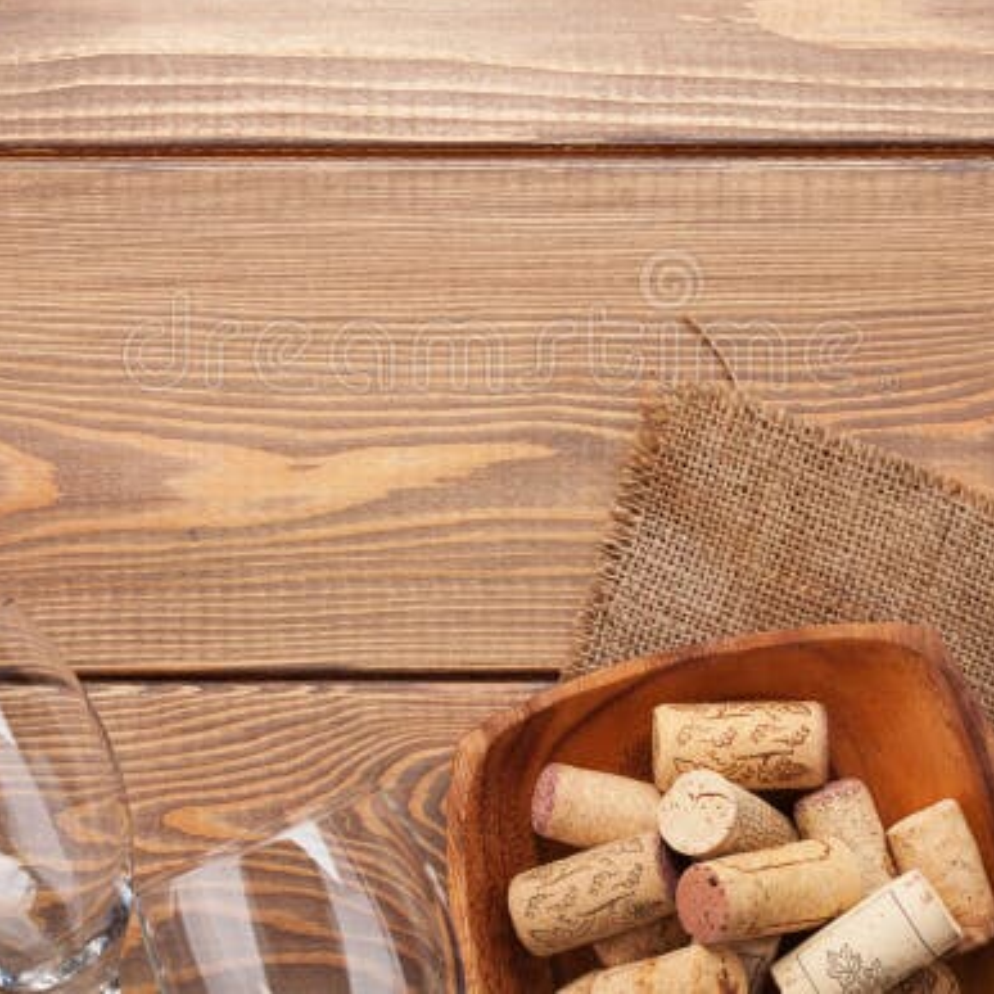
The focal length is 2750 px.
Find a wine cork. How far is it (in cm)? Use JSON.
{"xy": [766, 892], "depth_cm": 64.7}
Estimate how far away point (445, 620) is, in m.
0.72
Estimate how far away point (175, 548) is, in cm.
72.0
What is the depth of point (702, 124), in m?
0.72
